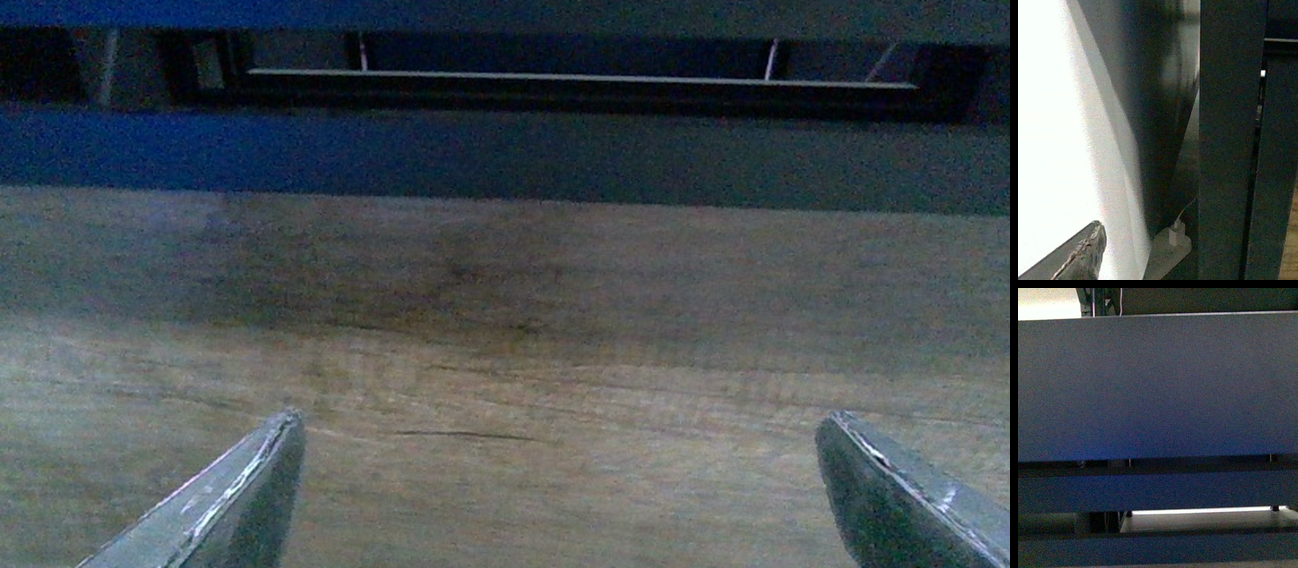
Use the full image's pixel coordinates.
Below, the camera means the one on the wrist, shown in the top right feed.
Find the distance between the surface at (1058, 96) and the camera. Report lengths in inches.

The depth is 8.7 in.

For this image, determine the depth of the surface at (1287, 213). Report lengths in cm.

Estimated at 26.7 cm.

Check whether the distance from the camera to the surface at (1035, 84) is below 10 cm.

nope

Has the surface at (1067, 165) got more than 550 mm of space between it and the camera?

nope

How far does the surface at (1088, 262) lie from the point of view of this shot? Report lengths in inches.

3.5 in or so.

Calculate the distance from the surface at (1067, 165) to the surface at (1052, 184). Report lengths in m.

Just about 0.021 m.

